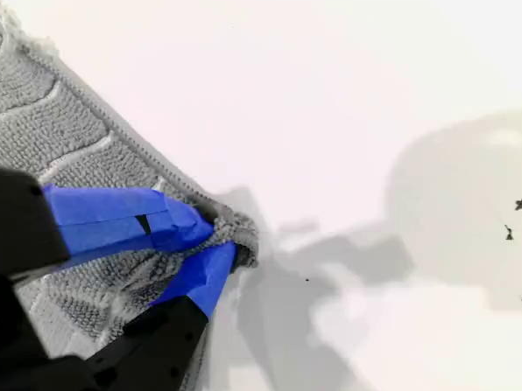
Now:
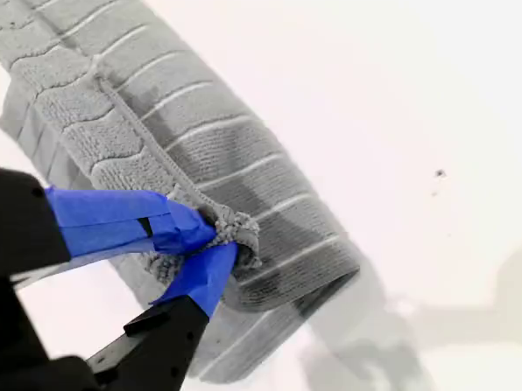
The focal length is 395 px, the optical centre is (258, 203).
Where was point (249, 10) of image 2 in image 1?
out of view
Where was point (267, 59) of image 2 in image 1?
[208, 8]
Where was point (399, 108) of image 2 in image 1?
[435, 87]
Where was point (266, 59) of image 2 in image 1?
[207, 8]
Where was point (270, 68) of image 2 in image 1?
[214, 23]
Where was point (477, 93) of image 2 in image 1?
out of view
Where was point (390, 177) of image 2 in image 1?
[417, 191]
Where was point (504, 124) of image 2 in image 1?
out of view
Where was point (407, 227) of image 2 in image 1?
[443, 260]
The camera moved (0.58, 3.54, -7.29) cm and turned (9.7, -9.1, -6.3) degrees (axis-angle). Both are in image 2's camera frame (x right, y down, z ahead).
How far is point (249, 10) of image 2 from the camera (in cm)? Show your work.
In image 1: out of view, so can't triangulate
Depth ≈ 20.9 cm
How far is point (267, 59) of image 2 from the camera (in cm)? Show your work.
In image 1: (208, 8)
Lens distortion: small
With the camera's turn undone = (208, 8) rotated by (-9.7, 9.1, 6.3) degrees = (289, 85)
Disparity in y = 85 - 59 = 26 px
Pixels from centre = 85 - 203 = -118 px
Depth = (focal length × move down - pixels from centre × move ahead) / disparity = (395 × 3.54 - (-118) × (-7.29)) / 26 = (1398.3 - 860.22) / 26 = 538.08 / 26 = 20.7 cm
